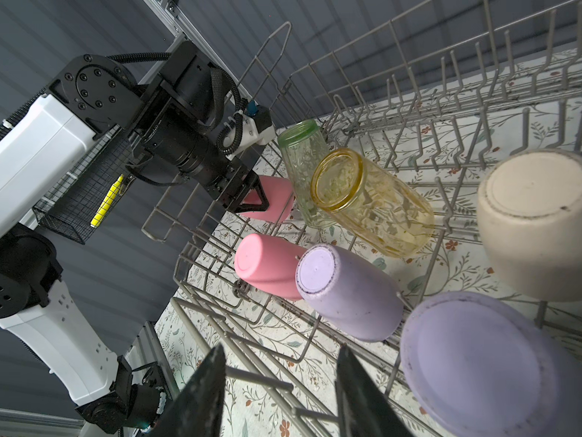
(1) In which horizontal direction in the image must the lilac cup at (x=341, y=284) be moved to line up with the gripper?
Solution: Left.
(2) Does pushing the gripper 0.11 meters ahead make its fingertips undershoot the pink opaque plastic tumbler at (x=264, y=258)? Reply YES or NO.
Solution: YES.
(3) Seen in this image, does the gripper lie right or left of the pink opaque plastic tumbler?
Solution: Right.
